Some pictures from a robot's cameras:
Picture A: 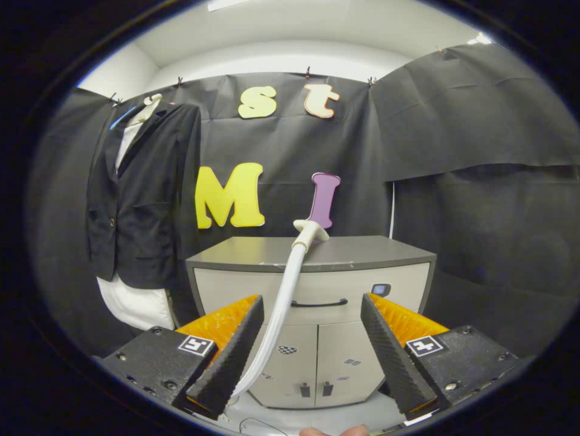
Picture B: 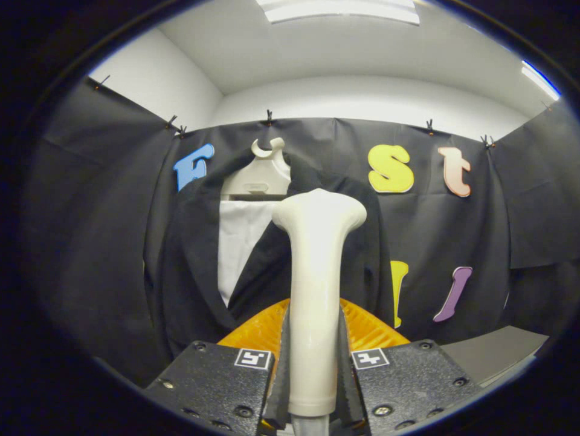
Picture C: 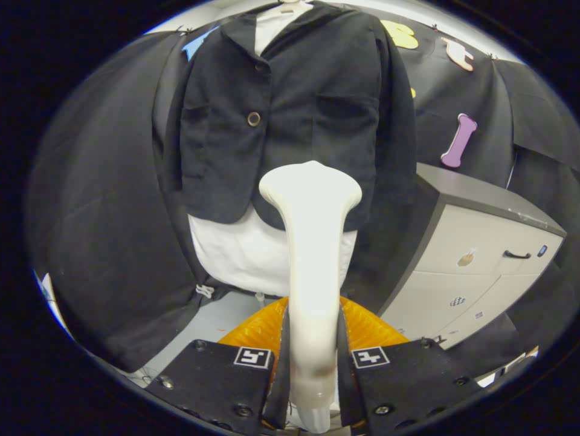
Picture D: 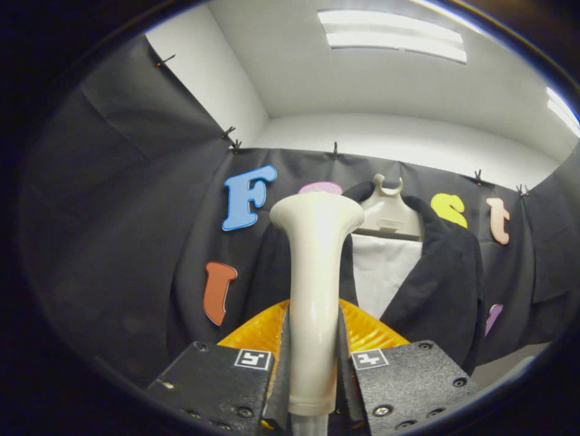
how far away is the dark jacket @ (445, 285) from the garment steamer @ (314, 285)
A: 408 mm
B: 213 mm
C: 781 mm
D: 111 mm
B: 213 mm
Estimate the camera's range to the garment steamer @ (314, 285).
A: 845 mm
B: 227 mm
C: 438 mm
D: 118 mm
D: 118 mm
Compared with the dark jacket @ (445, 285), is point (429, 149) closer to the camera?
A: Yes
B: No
B: No
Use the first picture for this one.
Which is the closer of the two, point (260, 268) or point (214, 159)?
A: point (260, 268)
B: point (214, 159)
A: point (260, 268)
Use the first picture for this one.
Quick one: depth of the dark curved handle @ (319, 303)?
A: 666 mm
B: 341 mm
B: 341 mm
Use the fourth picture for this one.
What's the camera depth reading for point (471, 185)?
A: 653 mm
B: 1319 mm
A: 653 mm
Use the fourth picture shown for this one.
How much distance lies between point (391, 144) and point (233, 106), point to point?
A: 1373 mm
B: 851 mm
A: 1373 mm
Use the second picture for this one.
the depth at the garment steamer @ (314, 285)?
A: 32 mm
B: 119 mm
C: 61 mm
B: 119 mm
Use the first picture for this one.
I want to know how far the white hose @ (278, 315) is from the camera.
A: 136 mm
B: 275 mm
B: 275 mm
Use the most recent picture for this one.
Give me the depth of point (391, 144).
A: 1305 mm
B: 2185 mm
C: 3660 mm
A: 1305 mm
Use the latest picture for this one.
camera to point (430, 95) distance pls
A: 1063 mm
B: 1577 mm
A: 1063 mm
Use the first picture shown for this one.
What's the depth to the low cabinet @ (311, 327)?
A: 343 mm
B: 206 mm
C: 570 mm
A: 343 mm
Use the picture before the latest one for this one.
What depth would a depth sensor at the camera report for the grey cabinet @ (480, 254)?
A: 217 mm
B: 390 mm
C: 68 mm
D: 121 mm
A: 217 mm
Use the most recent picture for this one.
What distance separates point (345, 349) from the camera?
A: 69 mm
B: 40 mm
A: 69 mm
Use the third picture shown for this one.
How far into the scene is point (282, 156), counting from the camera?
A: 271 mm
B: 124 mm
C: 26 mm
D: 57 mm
A: 271 mm
